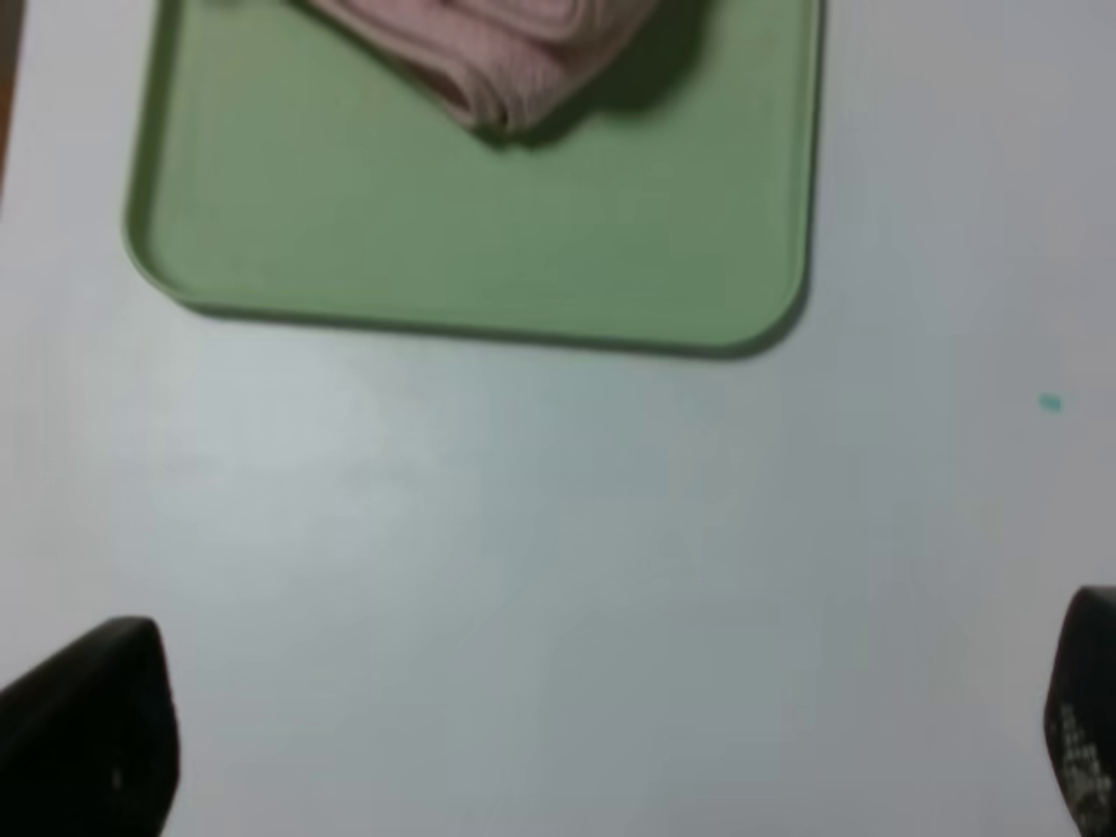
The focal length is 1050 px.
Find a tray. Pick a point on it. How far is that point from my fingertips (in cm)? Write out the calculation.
Where the fingertips would meet: pixel (595, 683), depth ≈ 12.4 cm
Tray: pixel (469, 227), depth ≈ 40.3 cm
Forward = object depth - fingertip depth = 40.3 - 12.4 = 27.9 cm
Right of the fingertips ≈ -4.0 cm
Down from the fingertips ≈ -10.6 cm
Total distance = √(forward² + right² + down²) = √(27.9² + (-4.0)² + (-10.6)²) = 30.1 cm
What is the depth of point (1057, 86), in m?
0.41
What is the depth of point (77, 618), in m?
0.39
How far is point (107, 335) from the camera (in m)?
0.40
